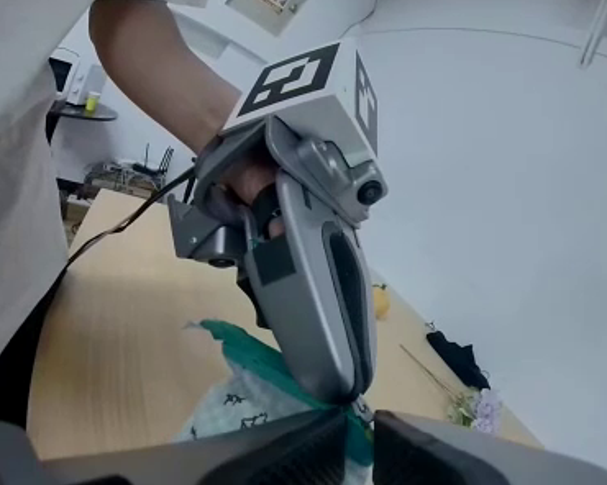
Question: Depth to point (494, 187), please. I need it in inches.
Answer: 29.2 inches

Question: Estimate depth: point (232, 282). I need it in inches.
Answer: 19.0 inches

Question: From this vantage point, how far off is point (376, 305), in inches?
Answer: 24.7 inches

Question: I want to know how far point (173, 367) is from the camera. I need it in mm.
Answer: 265 millimetres

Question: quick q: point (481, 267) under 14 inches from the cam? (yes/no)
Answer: No

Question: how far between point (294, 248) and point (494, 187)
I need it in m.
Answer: 0.958 metres

